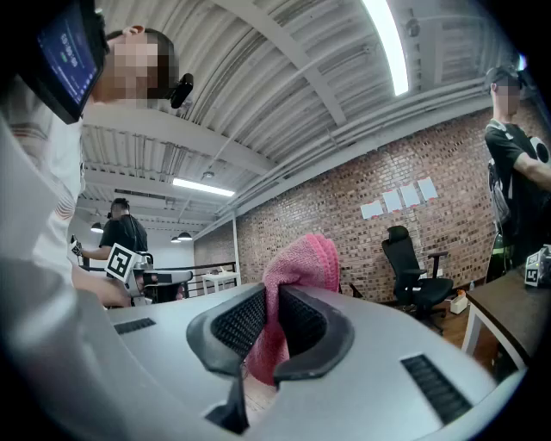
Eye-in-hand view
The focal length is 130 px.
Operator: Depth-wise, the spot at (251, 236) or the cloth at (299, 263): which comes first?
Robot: the cloth at (299, 263)
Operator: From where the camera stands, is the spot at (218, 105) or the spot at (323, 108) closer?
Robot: the spot at (218, 105)
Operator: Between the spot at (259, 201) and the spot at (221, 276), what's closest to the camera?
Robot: the spot at (221, 276)
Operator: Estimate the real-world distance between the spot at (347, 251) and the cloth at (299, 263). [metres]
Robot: 2.15m
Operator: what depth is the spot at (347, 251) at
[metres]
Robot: 1.85m
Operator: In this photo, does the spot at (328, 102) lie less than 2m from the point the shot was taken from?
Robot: yes
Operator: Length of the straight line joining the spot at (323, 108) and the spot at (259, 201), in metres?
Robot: 2.50m
